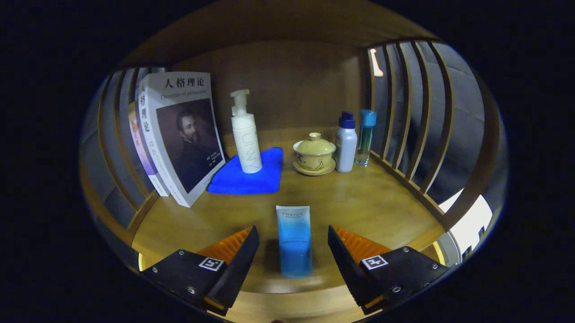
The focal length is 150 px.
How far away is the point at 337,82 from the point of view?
11.29 inches

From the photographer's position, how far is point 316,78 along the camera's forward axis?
0.28m

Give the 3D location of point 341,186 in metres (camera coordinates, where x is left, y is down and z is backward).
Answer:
(-0.090, 0.039, -0.247)

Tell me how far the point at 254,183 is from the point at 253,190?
0.01 m

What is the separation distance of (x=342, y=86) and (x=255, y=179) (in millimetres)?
317

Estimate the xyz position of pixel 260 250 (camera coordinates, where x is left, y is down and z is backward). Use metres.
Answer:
(0.035, 0.112, -0.144)

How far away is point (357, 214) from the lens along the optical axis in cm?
18.6

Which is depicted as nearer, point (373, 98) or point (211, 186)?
point (211, 186)

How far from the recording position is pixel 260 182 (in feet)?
0.79

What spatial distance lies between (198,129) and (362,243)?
1.020 feet

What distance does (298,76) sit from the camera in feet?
0.90

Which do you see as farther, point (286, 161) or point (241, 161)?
point (286, 161)

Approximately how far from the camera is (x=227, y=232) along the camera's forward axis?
166mm

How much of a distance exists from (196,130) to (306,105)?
0.813ft

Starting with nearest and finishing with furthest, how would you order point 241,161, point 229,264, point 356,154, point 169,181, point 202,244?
point 229,264 < point 202,244 < point 169,181 < point 241,161 < point 356,154

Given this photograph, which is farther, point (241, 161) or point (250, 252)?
point (241, 161)

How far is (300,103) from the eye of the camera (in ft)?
1.03

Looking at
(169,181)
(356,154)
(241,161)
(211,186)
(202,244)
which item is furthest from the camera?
(356,154)

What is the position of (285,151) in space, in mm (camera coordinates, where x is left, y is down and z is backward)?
(14, -46, -374)

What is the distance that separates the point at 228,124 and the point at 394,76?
1.299 feet

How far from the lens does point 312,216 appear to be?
192mm

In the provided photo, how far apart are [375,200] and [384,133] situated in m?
0.18

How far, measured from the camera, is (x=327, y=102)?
317mm
